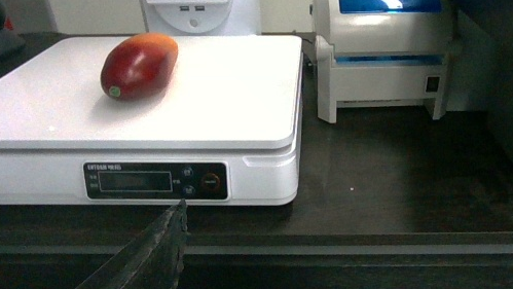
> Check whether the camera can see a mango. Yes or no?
Yes.
